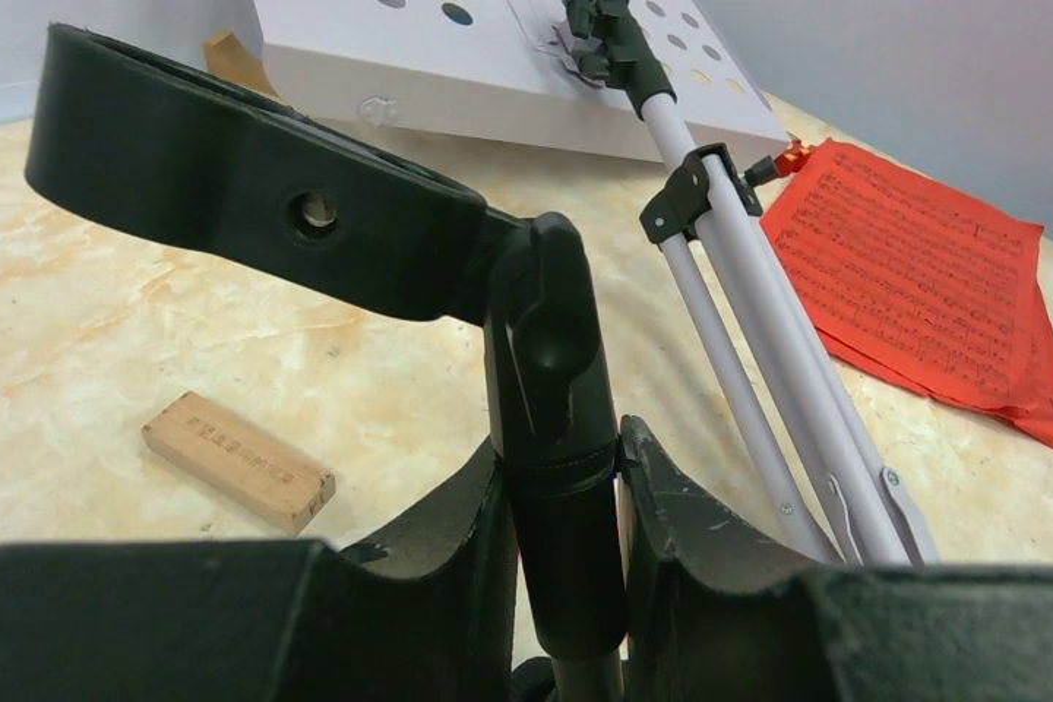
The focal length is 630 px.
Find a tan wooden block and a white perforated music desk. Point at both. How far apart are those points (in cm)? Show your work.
Tan wooden block: at (239, 459), depth ~ 25.1 cm
White perforated music desk: at (424, 59), depth ~ 33.7 cm
Gap in the image plane ~ 20.7 cm
Depth gap = 33.7 - 25.1 = 8.6 cm
Total distance = sqrt(gap in the image plane**2 + depth gap**2) = sqrt(20.7**2 + 8.6**2) = 22.4 cm
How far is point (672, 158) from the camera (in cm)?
33.0
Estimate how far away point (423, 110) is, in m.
0.351
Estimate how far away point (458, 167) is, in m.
0.444
